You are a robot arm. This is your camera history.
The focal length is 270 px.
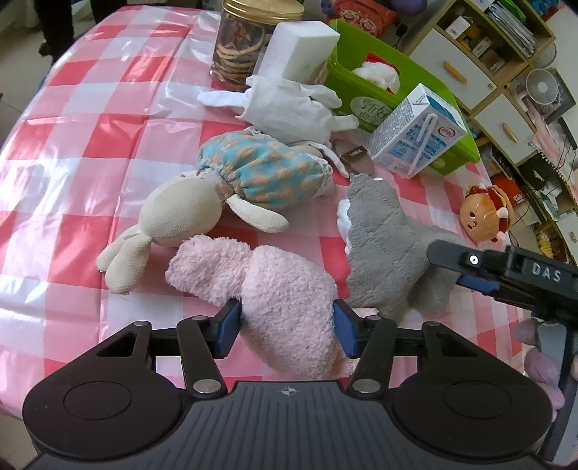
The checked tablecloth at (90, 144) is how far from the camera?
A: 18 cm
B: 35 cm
A
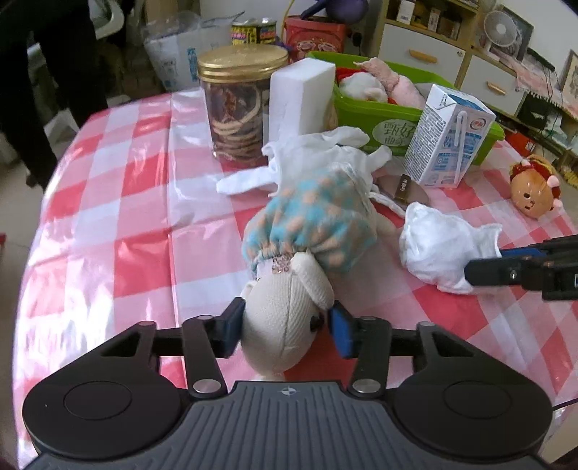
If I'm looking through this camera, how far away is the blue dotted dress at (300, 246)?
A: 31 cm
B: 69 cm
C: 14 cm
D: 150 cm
C
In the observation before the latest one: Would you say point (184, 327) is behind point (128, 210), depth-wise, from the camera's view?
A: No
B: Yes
A
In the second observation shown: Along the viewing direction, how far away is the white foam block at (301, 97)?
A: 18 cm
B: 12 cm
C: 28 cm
A
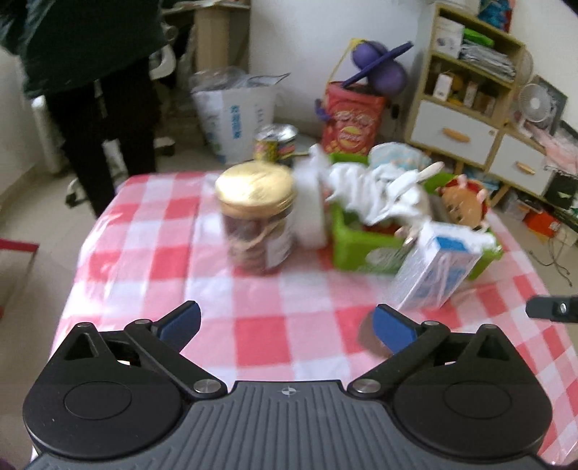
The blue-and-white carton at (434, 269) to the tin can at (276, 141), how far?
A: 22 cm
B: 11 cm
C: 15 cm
A
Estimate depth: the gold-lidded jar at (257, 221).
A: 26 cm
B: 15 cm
A
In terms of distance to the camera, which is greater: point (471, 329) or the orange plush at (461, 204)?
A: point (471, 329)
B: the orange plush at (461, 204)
B
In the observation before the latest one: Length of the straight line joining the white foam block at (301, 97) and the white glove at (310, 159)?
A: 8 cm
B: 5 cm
B
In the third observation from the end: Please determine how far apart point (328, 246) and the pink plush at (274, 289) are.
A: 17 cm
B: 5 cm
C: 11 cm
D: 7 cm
C
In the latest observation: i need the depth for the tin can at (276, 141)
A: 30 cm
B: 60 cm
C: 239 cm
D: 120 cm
A
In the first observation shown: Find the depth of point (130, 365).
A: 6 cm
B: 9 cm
A
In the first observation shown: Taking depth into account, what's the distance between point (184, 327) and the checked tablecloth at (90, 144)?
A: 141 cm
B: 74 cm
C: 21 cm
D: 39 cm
C
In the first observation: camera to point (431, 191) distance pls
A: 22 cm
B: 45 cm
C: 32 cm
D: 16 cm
C
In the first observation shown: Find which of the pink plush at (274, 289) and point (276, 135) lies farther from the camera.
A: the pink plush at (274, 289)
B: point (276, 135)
B
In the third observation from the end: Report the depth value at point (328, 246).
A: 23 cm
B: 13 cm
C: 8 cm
A
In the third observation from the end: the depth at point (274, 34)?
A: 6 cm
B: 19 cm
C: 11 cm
B
